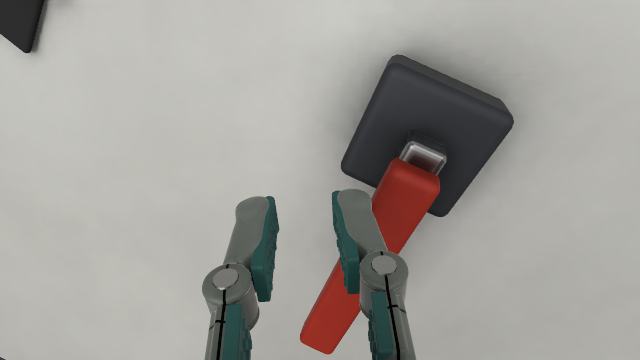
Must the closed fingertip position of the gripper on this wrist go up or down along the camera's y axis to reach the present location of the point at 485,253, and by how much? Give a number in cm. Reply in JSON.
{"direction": "down", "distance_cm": 2.8}

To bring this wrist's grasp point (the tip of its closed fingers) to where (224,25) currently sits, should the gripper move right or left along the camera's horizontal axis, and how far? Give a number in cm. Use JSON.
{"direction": "left", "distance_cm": 4.6}

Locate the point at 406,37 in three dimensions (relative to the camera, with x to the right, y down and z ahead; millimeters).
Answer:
(41, -68, 167)

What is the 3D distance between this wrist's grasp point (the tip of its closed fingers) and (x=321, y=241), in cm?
12.4

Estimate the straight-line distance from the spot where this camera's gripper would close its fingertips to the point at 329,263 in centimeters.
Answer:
13.7

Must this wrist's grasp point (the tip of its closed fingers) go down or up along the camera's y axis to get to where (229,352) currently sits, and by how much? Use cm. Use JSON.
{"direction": "down", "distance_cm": 2.0}

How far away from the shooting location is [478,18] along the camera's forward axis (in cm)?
15.6

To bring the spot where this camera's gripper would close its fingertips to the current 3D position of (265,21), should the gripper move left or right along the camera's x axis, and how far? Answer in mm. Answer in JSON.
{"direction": "left", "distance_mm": 23}

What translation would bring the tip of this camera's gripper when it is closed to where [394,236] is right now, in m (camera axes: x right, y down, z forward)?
(0.037, 0.008, 0.034)

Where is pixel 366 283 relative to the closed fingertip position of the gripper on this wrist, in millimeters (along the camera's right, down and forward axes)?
(17, 10, -28)

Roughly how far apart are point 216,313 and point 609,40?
184mm

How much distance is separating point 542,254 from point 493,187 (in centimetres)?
5.3

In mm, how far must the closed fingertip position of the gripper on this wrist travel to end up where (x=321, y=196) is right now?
104

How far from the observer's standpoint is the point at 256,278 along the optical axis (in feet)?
0.32

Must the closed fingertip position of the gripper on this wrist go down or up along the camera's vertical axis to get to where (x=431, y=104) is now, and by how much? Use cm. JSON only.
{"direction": "up", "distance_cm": 4.9}

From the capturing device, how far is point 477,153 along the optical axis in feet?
0.51

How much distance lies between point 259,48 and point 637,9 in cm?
16.6

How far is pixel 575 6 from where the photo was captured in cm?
14.5

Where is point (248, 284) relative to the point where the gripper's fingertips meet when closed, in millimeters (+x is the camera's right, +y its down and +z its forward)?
(-14, 10, -28)

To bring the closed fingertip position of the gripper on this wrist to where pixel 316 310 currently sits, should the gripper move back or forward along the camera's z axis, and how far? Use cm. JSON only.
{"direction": "forward", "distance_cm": 7.1}
